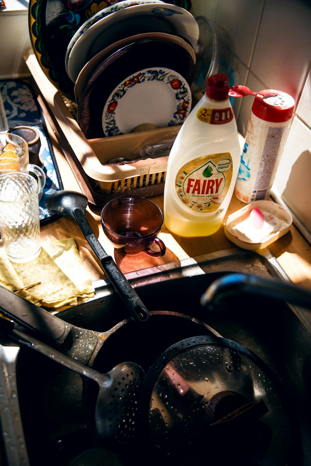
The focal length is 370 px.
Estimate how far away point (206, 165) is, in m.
0.710
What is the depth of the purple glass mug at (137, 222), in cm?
80.6
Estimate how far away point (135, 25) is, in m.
0.892
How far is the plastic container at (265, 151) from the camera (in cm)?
79.7
